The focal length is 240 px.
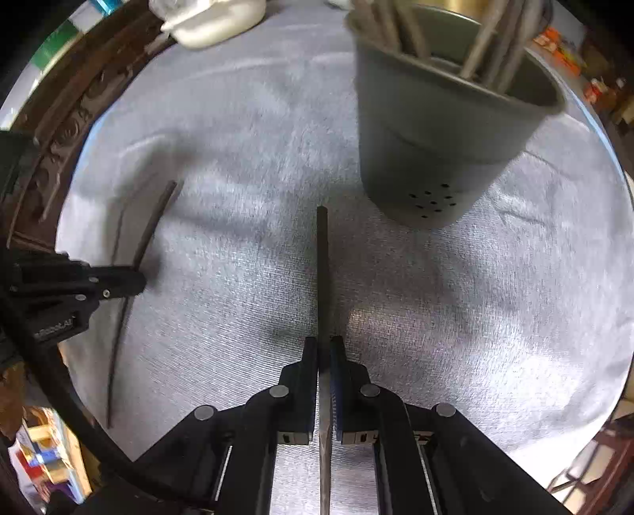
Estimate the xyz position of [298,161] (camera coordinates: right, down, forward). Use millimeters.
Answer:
(-14, -76, 143)

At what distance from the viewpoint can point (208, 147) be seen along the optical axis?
159mm

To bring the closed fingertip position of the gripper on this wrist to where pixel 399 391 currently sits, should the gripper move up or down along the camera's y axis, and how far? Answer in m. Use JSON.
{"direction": "down", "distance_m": 0.022}

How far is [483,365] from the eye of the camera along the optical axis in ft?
0.351

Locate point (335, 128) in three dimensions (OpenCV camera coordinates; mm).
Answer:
(10, -103, 144)

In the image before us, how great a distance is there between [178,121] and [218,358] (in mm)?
226

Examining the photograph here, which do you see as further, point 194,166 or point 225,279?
point 194,166

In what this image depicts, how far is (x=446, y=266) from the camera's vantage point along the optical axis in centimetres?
12.0

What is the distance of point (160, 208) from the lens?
15.5cm

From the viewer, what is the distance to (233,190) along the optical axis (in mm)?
146

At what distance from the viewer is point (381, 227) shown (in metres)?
0.129

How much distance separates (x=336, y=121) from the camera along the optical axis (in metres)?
0.146

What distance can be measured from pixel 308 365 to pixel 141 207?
18.7 centimetres

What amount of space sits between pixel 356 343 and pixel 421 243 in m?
0.064

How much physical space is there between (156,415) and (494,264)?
0.820 ft

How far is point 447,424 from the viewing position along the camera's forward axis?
61 mm

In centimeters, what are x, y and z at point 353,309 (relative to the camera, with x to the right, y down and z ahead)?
(1.7, 1.6, 12.3)

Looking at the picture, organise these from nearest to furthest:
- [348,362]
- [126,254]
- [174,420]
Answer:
[348,362] < [174,420] < [126,254]

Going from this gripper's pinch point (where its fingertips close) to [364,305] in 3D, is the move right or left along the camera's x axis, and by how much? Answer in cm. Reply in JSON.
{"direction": "right", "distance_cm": 2.1}

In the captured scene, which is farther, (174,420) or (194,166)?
(194,166)

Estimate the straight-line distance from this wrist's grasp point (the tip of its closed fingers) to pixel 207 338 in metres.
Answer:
0.069

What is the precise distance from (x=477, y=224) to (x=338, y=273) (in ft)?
0.292

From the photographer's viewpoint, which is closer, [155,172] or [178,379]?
[178,379]

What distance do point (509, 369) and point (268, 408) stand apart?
0.132 metres

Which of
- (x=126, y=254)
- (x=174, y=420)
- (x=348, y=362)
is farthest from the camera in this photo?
(x=126, y=254)

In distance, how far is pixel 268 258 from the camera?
0.134m

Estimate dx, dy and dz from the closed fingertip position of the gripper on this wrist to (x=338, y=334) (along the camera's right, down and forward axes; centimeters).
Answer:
(0.8, -0.8, -0.7)
